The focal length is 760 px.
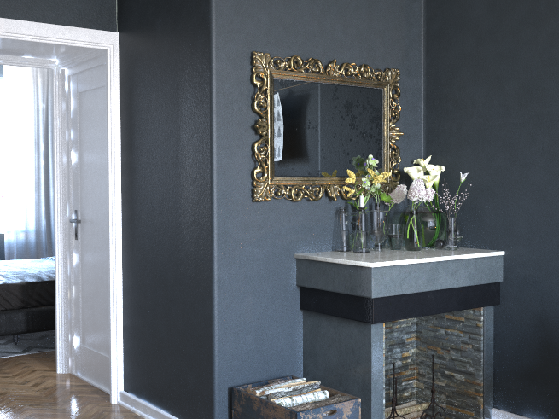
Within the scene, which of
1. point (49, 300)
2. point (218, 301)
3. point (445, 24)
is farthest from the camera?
point (49, 300)

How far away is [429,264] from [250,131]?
1.14 metres

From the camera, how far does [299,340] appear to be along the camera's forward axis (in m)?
4.12

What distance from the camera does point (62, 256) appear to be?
5.45 m

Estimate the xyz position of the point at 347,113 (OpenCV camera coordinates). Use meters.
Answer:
(0.39, -0.54, 4.25)

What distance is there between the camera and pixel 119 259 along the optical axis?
4682 mm

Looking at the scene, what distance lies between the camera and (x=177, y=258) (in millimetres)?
4107

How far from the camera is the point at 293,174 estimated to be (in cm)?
404

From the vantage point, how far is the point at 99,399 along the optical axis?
15.7ft

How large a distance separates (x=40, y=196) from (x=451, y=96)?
594 cm

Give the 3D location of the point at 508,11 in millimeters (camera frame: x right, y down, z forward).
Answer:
(1254, -1085, 4108)

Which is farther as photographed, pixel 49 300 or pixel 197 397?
pixel 49 300

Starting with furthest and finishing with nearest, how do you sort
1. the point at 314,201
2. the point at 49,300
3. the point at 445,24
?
the point at 49,300, the point at 445,24, the point at 314,201

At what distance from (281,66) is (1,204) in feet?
20.4

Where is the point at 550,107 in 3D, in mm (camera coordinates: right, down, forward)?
(1414, -534, 3901)

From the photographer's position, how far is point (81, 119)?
526 centimetres

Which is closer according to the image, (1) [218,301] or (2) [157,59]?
(1) [218,301]

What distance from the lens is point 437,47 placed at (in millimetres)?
4533

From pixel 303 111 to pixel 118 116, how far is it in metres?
1.26

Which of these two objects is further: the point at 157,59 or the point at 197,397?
the point at 157,59

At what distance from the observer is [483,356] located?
419cm

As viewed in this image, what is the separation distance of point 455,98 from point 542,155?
70cm

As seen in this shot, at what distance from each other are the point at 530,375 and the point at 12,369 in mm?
3659
